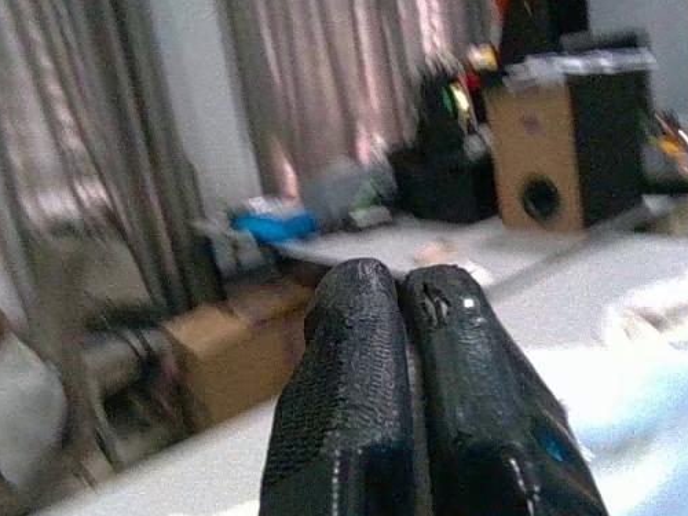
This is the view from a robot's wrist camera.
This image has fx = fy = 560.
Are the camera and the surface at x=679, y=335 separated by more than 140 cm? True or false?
false
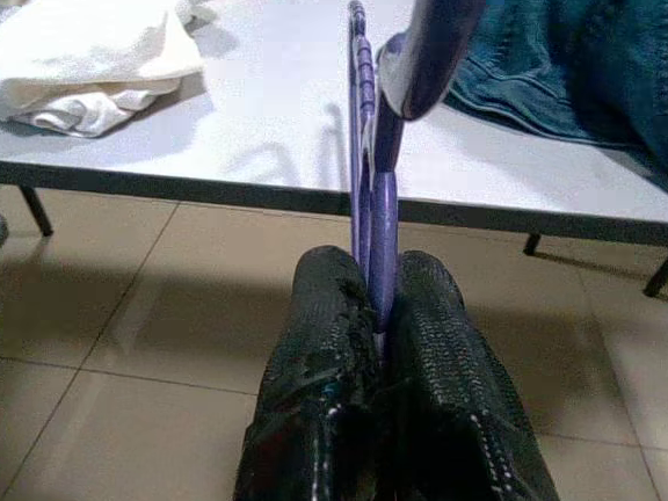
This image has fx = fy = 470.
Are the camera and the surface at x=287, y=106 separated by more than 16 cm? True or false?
true
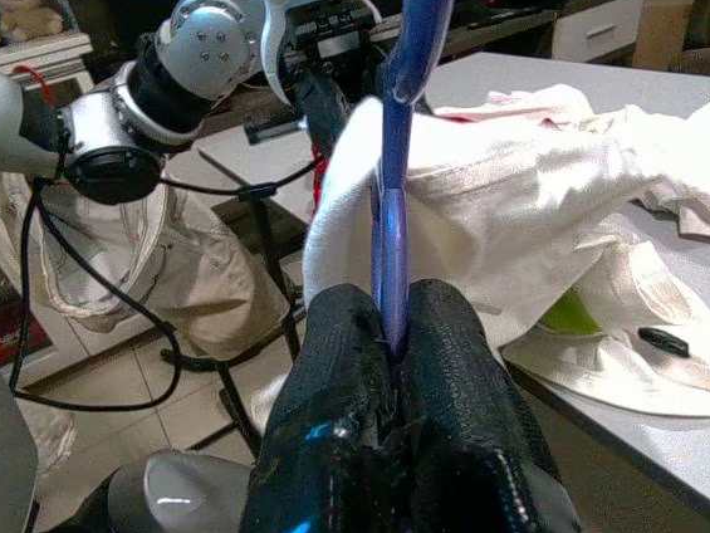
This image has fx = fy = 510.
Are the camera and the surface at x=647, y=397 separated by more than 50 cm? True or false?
false
